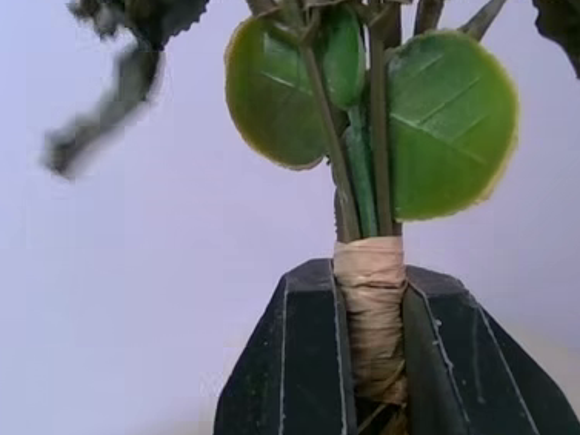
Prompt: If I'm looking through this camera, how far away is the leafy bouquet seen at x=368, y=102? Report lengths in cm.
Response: 9.3

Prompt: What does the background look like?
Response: A plain, pale lavender-white surface

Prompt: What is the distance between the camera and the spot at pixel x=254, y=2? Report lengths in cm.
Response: 10.2

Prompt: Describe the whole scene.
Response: Two dark, angular gripper fingers are on either side of a bundle of stems bound with tan wrapping. Rounded green leaves with yellowish edges spread out above the binding, and darker, blurry foliage hangs at the upper left. The background is plain and pale.

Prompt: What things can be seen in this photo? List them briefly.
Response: A wrapped leafy bouquet, dark gripper fingers

